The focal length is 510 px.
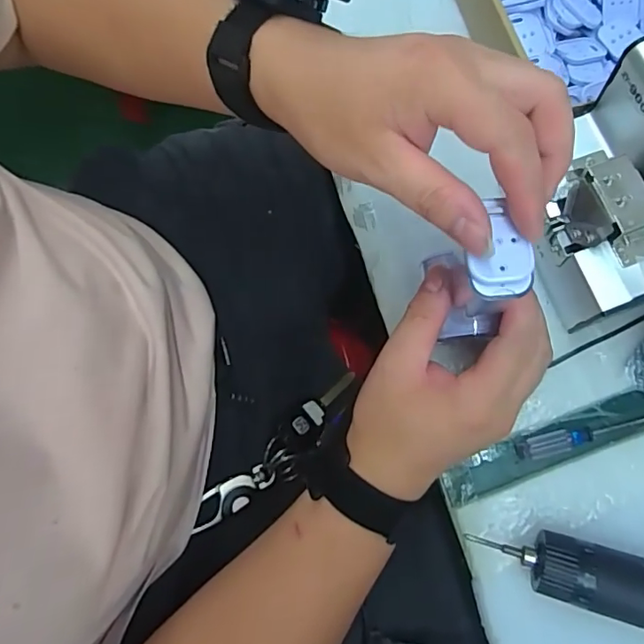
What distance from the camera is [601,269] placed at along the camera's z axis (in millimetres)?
273

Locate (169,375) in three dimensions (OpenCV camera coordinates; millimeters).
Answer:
(-86, 27, 345)

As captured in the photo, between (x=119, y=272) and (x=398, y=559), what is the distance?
29.4 centimetres

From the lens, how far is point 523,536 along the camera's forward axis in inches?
12.97

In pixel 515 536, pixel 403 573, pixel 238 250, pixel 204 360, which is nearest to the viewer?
pixel 515 536

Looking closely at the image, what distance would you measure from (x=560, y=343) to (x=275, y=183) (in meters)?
0.29

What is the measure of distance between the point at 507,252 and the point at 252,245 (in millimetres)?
309

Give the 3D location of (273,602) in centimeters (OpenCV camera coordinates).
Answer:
(-1.9, 14.2, 30.5)

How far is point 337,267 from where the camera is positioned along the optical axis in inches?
20.77

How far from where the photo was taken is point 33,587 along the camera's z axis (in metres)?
0.27

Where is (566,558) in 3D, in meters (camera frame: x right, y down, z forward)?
(0.147, 0.137, 0.302)

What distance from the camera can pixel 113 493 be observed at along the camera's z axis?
12.18 inches

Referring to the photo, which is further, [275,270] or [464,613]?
[275,270]

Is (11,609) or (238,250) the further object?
(238,250)

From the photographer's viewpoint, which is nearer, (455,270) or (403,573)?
(455,270)

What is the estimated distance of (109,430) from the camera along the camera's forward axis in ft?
1.03

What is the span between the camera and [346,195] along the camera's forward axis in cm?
38.9

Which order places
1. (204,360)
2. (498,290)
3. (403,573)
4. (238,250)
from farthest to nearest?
1. (238,250)
2. (403,573)
3. (204,360)
4. (498,290)

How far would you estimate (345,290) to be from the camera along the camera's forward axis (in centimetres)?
54.1

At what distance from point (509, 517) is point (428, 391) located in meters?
0.12

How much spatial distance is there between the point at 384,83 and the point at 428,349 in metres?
0.15

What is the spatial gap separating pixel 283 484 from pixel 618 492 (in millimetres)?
242

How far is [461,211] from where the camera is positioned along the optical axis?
0.648ft
